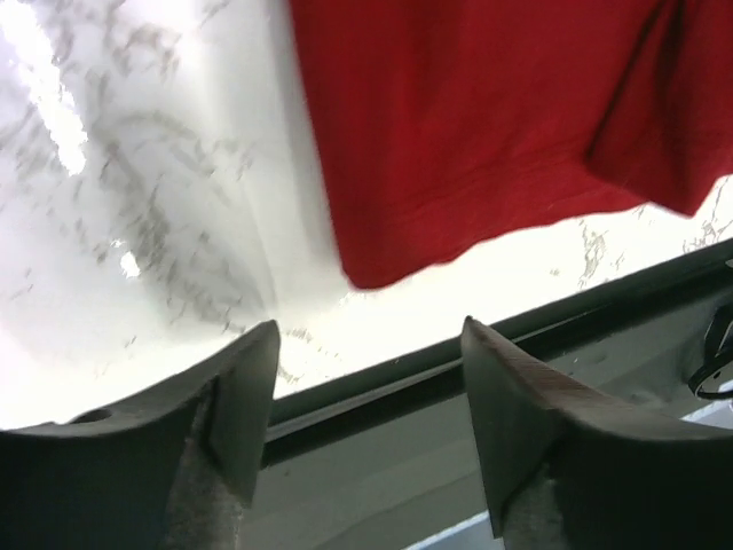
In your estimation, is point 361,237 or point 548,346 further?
point 548,346

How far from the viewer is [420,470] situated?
0.235 meters

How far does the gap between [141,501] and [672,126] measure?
17.4cm

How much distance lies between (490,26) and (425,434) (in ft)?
0.581

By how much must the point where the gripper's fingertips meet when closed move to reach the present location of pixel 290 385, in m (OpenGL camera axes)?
(-0.031, -0.024, -0.028)

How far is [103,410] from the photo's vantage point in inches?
3.12

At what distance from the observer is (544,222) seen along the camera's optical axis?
0.594 feet

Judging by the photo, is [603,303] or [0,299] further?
[603,303]

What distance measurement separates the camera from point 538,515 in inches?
3.20

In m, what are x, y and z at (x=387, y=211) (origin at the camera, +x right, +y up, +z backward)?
(0.005, 0.022, -0.148)

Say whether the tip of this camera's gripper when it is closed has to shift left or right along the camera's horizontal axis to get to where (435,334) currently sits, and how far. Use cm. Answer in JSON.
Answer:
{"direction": "right", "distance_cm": 2.9}

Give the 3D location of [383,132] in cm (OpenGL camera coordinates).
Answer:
(0.3, 4.4, -13.5)

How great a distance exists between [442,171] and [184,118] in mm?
80

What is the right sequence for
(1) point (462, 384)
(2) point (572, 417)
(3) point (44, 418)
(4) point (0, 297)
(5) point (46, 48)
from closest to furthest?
(2) point (572, 417)
(5) point (46, 48)
(4) point (0, 297)
(3) point (44, 418)
(1) point (462, 384)

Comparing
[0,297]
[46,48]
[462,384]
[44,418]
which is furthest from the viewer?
[462,384]

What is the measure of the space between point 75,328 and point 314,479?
12.5 cm

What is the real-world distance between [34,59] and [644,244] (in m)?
0.238

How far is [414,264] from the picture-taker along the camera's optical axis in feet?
0.543

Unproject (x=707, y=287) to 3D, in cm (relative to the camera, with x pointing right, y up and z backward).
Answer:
(19.3, -0.6, -25.6)

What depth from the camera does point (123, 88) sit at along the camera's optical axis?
0.109 meters

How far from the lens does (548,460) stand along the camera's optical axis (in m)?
0.076

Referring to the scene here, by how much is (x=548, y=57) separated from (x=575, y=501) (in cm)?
13.1

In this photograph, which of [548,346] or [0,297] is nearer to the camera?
[0,297]

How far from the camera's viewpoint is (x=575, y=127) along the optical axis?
0.518 ft

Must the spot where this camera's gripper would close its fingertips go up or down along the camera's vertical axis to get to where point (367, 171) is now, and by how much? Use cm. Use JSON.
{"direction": "up", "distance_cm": 5.1}

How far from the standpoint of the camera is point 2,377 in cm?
13.4

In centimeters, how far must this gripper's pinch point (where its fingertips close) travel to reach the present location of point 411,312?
3.6
